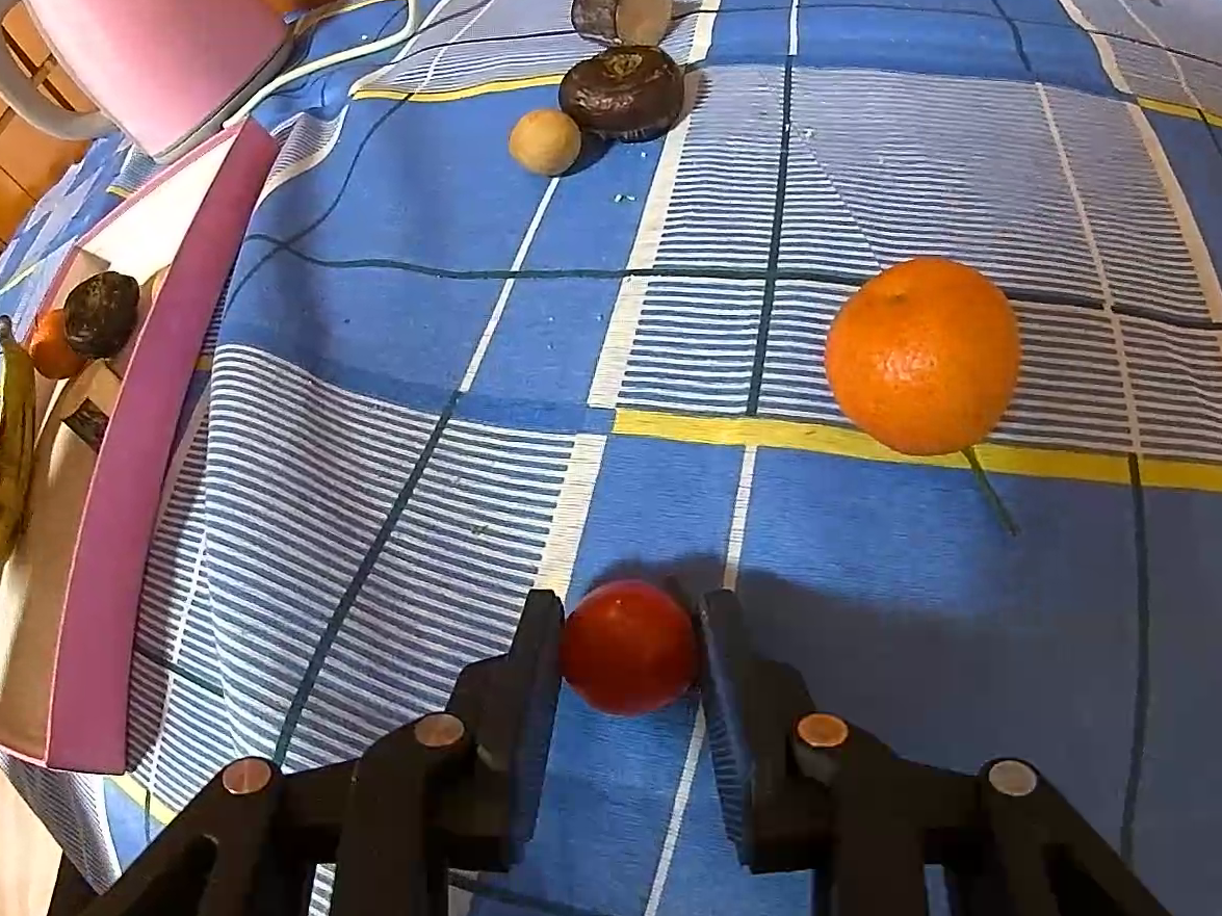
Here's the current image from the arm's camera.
Operator: dist the pink kettle located at (171, 52) to the large orange located at (921, 347) in m?
Robot: Around 0.463m
Operator: Tell me the width of the small red fruit located at (627, 638) in the real world. Give it in m.
Robot: Around 0.026m
Operator: Camera-to-pink kettle located at (171, 52) range in m?
Robot: Around 0.282m
